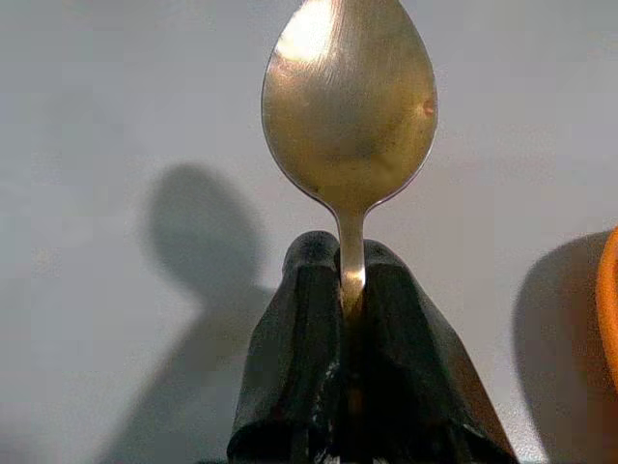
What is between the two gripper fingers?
The spoon's handle
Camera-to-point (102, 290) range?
It's about 11.6 cm away.
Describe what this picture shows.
A black gripper holds a spoon above a plain light grey surface, with shadows on it and part of an orange object at the right edge.
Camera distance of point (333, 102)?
It's roughly 10.0 cm from the lens.
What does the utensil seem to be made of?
Shiny metal
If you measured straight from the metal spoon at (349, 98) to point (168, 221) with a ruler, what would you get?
I'd say 7.2 cm.
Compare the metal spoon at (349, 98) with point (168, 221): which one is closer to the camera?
I'd say the metal spoon at (349, 98).
